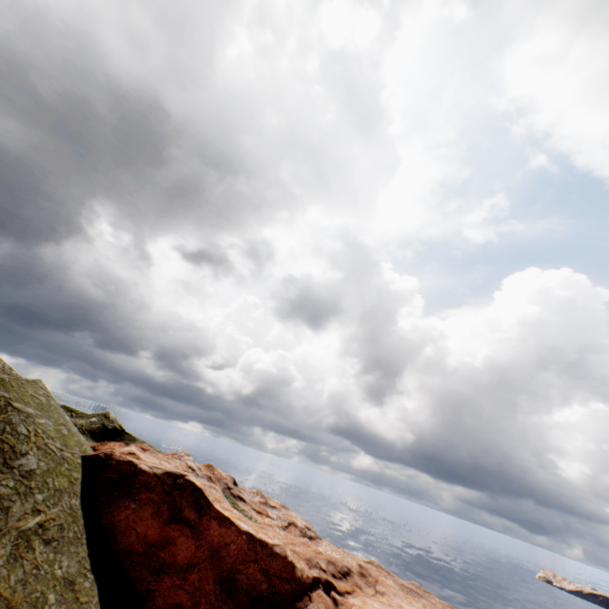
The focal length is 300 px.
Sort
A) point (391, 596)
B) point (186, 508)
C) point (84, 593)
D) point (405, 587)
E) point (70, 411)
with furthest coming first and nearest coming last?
1. point (70, 411)
2. point (405, 587)
3. point (391, 596)
4. point (186, 508)
5. point (84, 593)

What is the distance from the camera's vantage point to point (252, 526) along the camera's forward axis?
1188 inches

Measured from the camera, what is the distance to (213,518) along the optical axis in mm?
27422

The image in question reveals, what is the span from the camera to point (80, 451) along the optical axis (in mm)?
28203

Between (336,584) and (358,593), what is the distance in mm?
3149

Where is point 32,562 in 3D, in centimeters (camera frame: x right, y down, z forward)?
(-1666, 1584, 1867)

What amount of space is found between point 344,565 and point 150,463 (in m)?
26.5

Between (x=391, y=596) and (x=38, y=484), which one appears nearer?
(x=38, y=484)

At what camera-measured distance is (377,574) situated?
40.1m

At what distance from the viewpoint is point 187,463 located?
38562 mm

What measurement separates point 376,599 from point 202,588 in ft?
74.7

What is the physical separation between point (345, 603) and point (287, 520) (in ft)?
55.9

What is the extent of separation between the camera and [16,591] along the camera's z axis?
17.0m

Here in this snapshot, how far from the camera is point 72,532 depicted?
22.0 m

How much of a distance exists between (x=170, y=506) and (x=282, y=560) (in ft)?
39.5

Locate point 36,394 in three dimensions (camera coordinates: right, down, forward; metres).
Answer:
(-25.33, 8.50, 28.80)

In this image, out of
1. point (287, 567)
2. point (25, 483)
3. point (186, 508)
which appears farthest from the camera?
point (287, 567)

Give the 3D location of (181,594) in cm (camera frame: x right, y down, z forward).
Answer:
(-955, 2245, 2359)

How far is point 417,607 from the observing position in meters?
36.6

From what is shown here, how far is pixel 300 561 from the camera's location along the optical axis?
105ft

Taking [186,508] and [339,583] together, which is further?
[339,583]

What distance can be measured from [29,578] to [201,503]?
40.1 ft

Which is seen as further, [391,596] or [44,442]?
[391,596]
